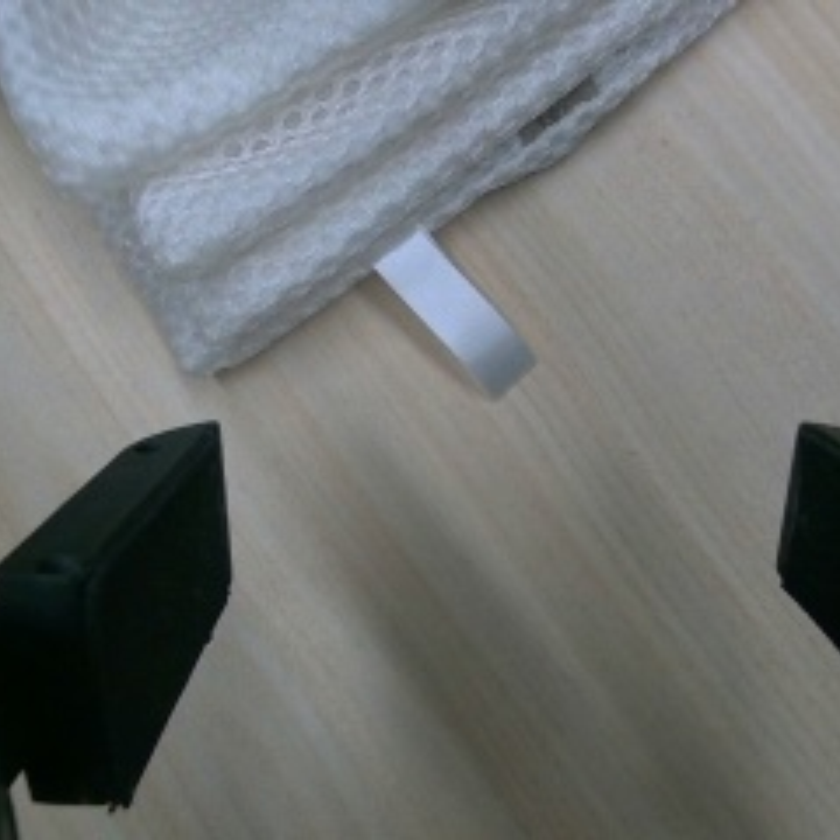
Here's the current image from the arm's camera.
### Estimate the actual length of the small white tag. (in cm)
Approximately 3.0 centimetres

